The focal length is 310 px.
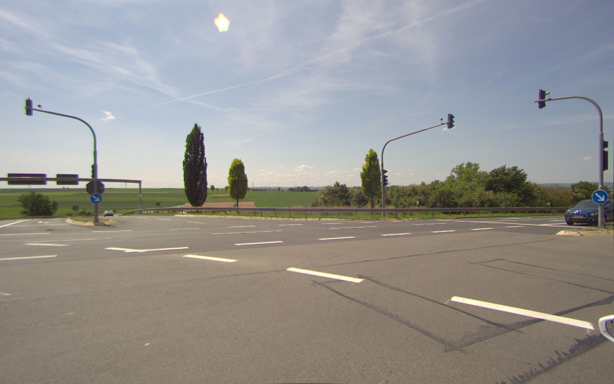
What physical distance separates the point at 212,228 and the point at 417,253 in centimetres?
999

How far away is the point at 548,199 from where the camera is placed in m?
39.8

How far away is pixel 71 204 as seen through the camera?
33.1 m

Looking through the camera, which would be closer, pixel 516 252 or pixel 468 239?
pixel 516 252

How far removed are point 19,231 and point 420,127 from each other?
2240 centimetres

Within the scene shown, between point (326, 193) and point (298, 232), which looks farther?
point (326, 193)

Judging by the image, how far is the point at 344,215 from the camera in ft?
80.8

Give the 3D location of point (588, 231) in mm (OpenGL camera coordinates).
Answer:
(11332, -1446, -12768)

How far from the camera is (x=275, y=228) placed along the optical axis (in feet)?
48.2

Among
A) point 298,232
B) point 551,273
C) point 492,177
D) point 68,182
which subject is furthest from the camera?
point 68,182

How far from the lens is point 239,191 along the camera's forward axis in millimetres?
33860

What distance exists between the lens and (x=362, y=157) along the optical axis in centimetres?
2960

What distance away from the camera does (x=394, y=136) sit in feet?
78.8

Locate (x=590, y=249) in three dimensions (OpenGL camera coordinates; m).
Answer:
(7.78, -1.46, -8.70)

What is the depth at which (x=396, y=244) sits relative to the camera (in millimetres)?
9473

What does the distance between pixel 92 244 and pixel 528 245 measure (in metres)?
12.8

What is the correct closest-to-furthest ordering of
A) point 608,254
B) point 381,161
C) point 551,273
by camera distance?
point 551,273 → point 608,254 → point 381,161

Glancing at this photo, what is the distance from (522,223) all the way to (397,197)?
710 inches

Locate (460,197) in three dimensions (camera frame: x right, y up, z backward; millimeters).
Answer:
(17998, -324, -37589)

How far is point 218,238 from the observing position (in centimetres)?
1065

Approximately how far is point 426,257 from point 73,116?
792 inches

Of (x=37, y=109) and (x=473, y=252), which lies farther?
(x=37, y=109)

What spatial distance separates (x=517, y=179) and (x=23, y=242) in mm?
44037
